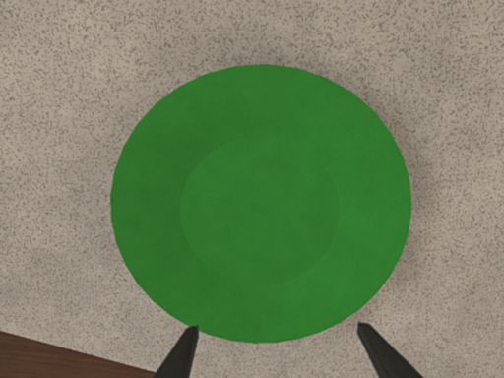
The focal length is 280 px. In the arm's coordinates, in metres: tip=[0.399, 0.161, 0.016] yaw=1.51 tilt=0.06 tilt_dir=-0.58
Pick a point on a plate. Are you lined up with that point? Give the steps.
Plate: pixel (261, 203)
Going straight down, the gripper lands at: (268, 223)
Gap right in the picture: about -0.005 m
Gap up in the picture: about 0.017 m
Picture right, in the arm's axes = (cos(yaw), sin(yaw)) = (cos(1.51), sin(1.51)) = (0.061, 0.998)
Picture up, in the arm's axes = (-sin(yaw), cos(yaw)) = (-0.998, 0.061)
Move = gap right * picture right + gap up * picture up = -0.005 * (0.061, 0.998) + 0.017 * (-0.998, 0.061) = (-0.017, -0.004) m
Goal = tip + move = (0.399, 0.161) + (-0.017, -0.004) = (0.382, 0.157) m
Length of the move = sqrt((-0.017)^2 + (-0.004)^2) = 0.017 m
Lined up (within 0.02 m)? 0.017 < 0.02, so yes
